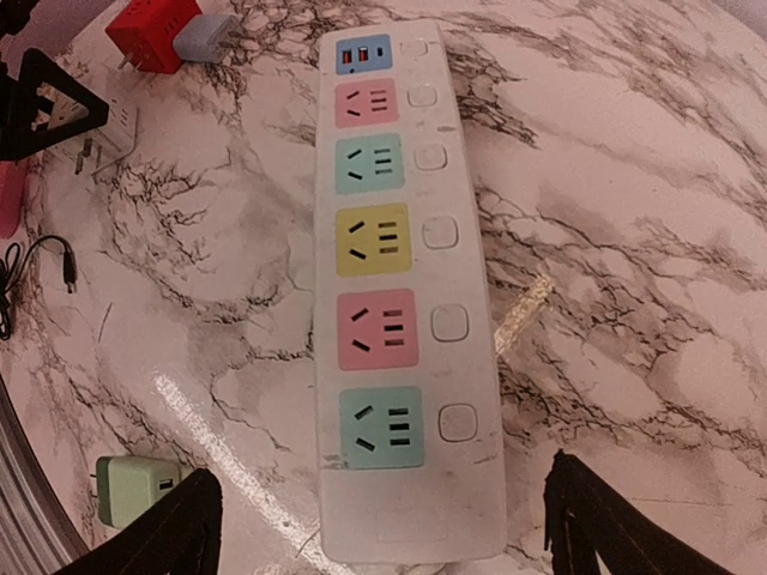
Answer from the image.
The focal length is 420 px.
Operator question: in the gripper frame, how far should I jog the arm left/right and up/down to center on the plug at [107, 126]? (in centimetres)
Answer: left 19.1 cm, then up 8.5 cm
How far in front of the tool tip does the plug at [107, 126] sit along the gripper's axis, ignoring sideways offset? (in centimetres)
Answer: 20.5 cm
